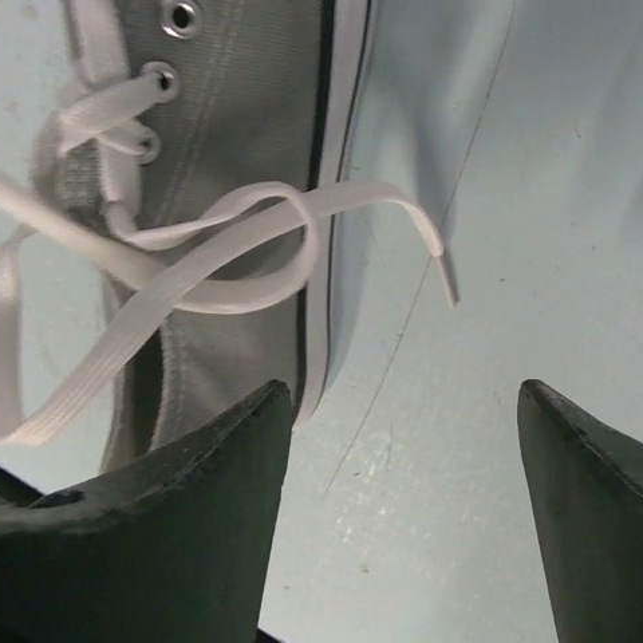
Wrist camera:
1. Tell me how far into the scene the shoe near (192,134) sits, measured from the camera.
15.0 centimeters.
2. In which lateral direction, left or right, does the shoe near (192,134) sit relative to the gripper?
For the shoe near (192,134), it's left.
